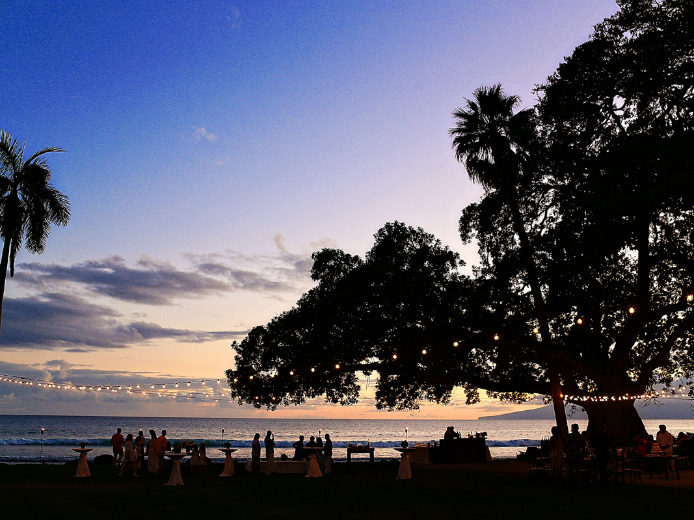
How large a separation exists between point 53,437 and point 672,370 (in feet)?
236

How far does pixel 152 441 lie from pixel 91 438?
57.5 m

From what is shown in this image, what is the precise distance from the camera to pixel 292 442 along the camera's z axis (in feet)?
232

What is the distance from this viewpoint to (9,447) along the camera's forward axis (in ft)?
169

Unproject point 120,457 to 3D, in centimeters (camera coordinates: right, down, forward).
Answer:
(-904, 788, 2389)

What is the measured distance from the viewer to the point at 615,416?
72.0 ft

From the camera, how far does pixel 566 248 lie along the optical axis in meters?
18.0

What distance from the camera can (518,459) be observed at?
1016 inches

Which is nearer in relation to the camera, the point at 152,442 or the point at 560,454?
the point at 560,454

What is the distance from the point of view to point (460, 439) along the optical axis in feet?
83.0

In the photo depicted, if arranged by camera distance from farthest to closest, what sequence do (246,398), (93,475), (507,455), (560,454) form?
(507,455), (246,398), (93,475), (560,454)

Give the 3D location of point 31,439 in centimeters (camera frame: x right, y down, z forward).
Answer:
(-3376, 1924, 6413)

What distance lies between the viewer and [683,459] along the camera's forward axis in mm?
19853

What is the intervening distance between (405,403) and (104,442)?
4354cm

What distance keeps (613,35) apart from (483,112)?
18.7ft

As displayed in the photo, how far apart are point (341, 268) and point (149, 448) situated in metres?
10.7

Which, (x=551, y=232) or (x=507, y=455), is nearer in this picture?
(x=551, y=232)

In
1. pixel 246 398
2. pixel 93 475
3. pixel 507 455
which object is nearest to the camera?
pixel 93 475

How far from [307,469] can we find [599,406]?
11.3 meters

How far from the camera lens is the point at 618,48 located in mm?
19080

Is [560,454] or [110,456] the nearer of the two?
[560,454]

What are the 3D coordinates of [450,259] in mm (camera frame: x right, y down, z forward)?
(4306, -41, 25119)

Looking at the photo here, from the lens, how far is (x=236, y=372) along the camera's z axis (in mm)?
27517
